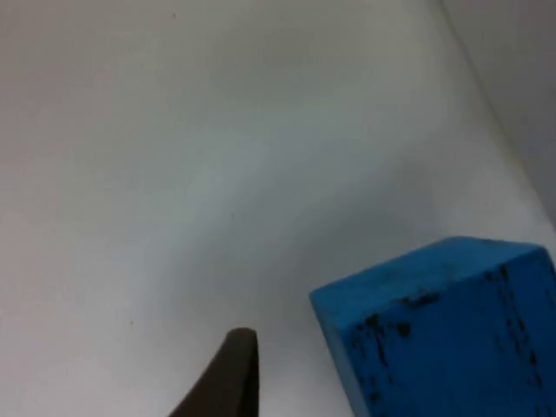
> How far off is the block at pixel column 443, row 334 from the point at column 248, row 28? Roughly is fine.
11 cm
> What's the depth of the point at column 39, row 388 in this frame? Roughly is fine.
16 cm
